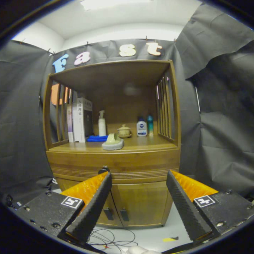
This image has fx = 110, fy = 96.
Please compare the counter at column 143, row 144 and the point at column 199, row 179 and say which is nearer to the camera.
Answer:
That would be the counter at column 143, row 144.
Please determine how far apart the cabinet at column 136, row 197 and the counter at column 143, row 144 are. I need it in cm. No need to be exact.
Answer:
Approximately 27 centimeters.
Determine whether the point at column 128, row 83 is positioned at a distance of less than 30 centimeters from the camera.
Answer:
No
